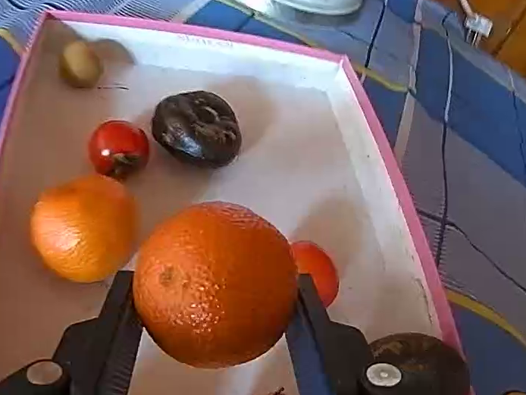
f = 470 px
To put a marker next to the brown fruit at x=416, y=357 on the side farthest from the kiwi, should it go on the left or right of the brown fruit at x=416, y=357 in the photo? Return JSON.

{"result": "right"}

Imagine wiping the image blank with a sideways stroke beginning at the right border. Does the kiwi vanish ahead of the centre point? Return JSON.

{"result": "no"}

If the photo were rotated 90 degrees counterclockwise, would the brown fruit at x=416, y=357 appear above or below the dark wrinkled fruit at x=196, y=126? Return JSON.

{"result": "above"}

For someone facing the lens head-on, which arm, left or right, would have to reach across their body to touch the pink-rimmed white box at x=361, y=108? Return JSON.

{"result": "right"}

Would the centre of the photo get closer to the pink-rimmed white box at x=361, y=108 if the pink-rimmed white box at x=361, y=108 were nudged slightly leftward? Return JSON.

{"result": "yes"}

